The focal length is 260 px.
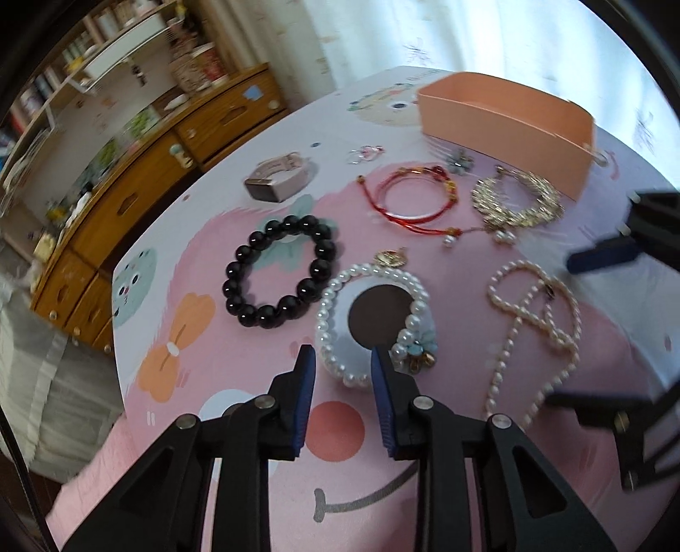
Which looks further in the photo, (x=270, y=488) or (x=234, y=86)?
(x=234, y=86)

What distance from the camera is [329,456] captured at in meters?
0.118

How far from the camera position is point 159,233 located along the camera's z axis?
0.292 m

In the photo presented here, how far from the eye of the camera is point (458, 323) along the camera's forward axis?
13.3 cm

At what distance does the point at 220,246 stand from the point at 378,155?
0.570 feet

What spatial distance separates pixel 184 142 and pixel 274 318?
73.4 cm

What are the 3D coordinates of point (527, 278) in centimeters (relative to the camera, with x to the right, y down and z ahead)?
(11.6, -0.6, 13.1)

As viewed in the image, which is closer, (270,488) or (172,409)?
(270,488)

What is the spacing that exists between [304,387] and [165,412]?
6.04 inches

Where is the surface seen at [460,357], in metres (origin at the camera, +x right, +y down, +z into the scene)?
(0.064, 0.037, 0.124)

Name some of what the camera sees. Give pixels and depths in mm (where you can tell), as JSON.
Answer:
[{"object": "black bead bracelet", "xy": [238, 263]}, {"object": "long pearl necklace", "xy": [516, 313]}, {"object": "pink cartoon-print table", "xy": [340, 445], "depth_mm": 120}, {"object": "pink watch", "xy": [280, 175]}, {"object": "open peach paper box", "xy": [505, 114]}, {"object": "white pearl bracelet", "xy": [330, 297]}]

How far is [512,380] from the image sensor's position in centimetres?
10.9

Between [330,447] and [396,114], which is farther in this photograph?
[396,114]

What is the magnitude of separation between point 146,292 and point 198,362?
0.139m

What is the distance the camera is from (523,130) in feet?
0.457

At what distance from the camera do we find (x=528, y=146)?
0.483 ft

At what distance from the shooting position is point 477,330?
128 millimetres

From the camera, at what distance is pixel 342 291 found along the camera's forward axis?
165mm
